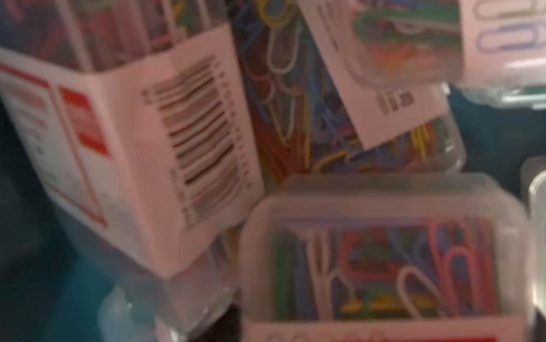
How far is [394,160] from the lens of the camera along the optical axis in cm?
8.9

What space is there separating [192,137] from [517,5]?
0.192 feet

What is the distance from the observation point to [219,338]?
0.095 meters

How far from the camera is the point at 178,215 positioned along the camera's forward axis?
0.267ft

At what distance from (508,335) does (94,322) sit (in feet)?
0.317

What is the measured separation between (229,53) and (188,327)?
0.050 m

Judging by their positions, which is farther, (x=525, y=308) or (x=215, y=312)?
(x=215, y=312)

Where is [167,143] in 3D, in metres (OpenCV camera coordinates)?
(-0.017, -0.005, 0.077)

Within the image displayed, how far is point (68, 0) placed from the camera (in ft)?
0.217

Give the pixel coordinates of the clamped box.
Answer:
(384, 241)

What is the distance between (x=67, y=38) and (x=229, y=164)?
3.3 centimetres

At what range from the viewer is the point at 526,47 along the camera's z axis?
0.052m

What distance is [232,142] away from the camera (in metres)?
0.084

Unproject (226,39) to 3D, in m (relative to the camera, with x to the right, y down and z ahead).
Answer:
(-0.008, -0.023, 0.077)

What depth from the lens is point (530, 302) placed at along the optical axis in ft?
0.242

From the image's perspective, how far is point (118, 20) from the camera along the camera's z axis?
67mm
